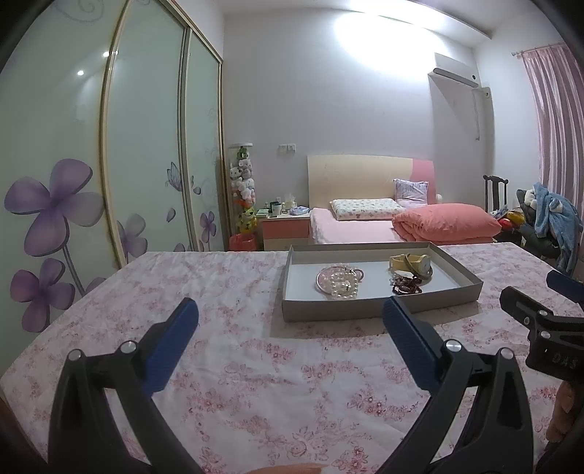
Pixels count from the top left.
Operator: What's the difference between how far the cream watch located at (x=410, y=263) is and how far the shallow grey tray located at (x=365, y=310) is from the camera? In m, please.
Robot: 0.093 m
Operator: What's the difference between how far point (x=290, y=192) is and how far point (x=122, y=327) is from the camera? In m, please.
Robot: 2.089 m
Operator: What's the difference between how far point (x=285, y=231) is and how far point (x=139, y=85) is from the camera? In m, please.
Robot: 1.290 m
Operator: What's the difference between how far the sliding wardrobe located at (x=109, y=164) is and how far point (x=326, y=326) is from the camera? In m, please.
Robot: 0.435 m
Operator: What's the difference between how far point (x=431, y=183) is and how far point (x=236, y=276) is from the camera? In m, please.
Robot: 1.728 m
Operator: How far apart, point to point, are the sliding wardrobe located at (x=109, y=164) and the cream watch located at (x=410, y=263)? In m, please.
Robot: 1.147 m
